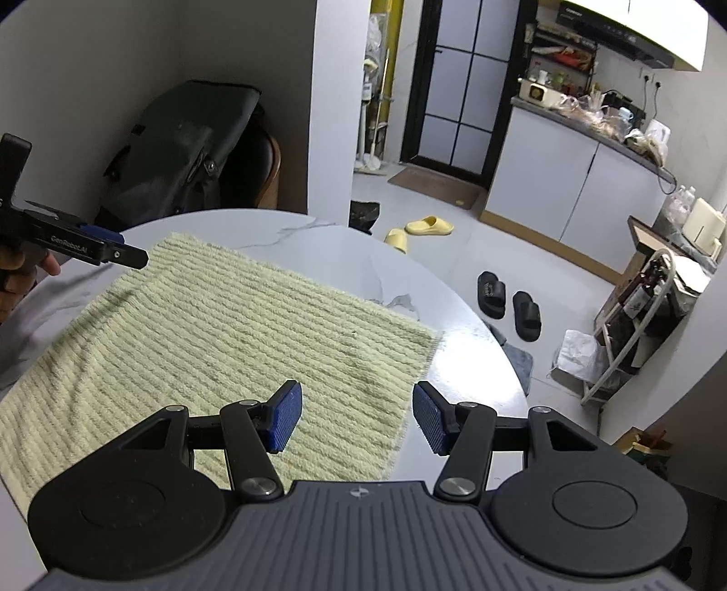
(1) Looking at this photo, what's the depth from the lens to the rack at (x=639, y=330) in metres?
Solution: 0.81
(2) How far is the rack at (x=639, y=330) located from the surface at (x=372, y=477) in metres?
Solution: 1.07
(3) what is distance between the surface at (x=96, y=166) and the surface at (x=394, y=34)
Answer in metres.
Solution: 2.09
